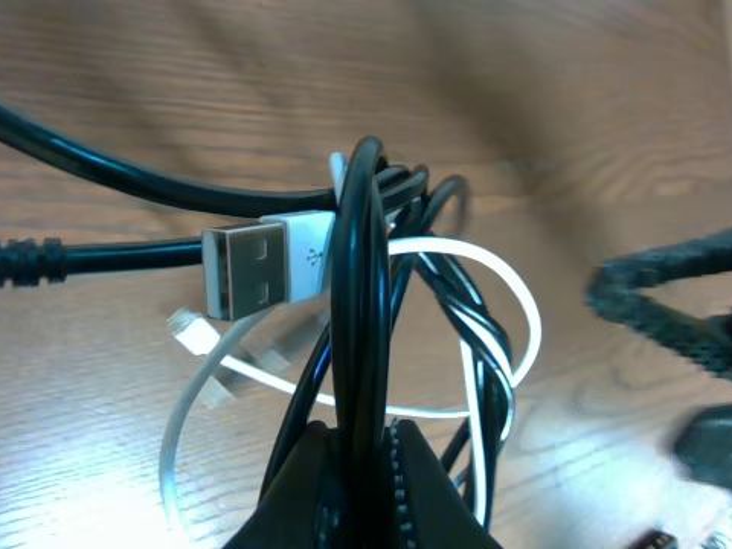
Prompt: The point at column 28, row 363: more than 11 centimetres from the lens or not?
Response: yes

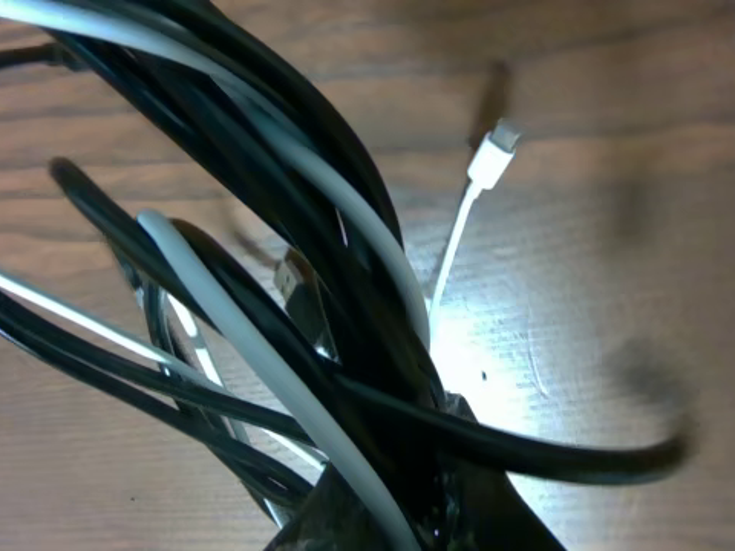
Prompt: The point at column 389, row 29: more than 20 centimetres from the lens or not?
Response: no

